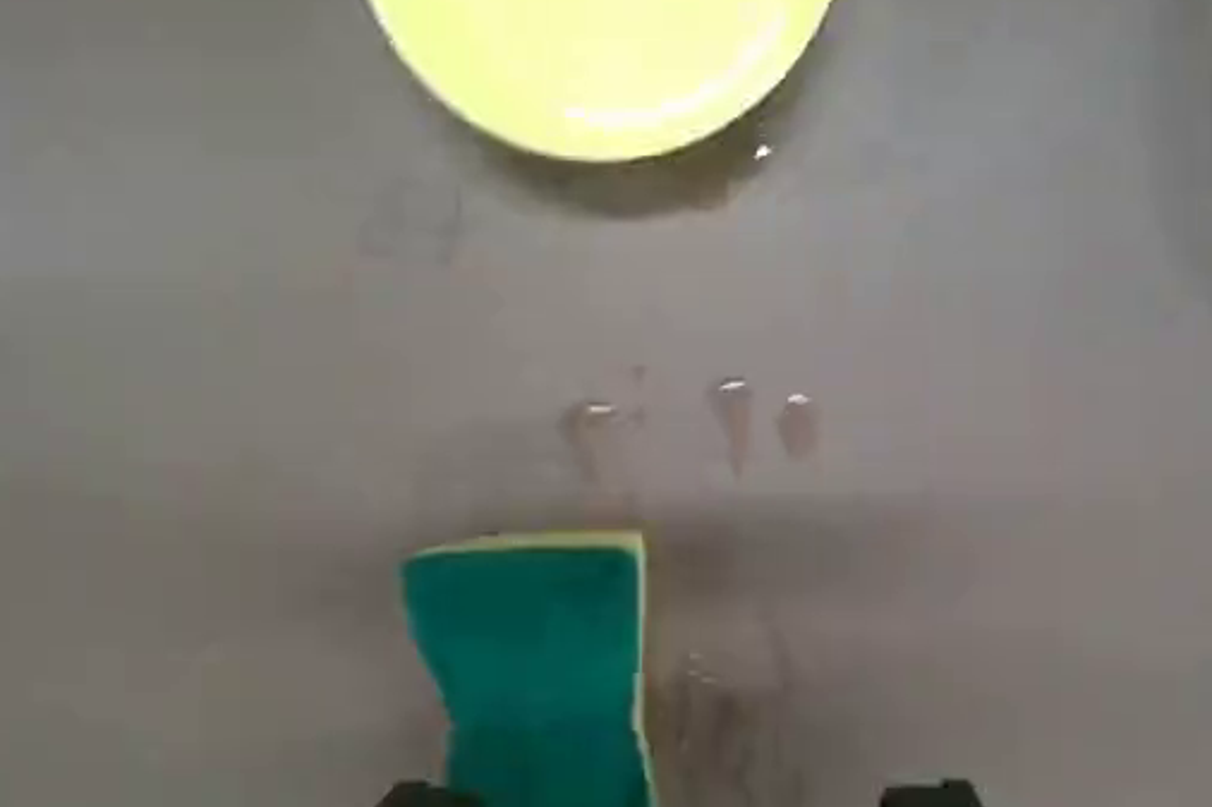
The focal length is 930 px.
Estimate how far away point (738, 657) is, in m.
0.296
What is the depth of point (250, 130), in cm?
26.9
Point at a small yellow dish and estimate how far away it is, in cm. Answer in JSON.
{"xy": [585, 44], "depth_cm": 25.9}
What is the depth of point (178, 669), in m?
0.296
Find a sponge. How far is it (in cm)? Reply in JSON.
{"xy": [528, 621], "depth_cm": 26.3}
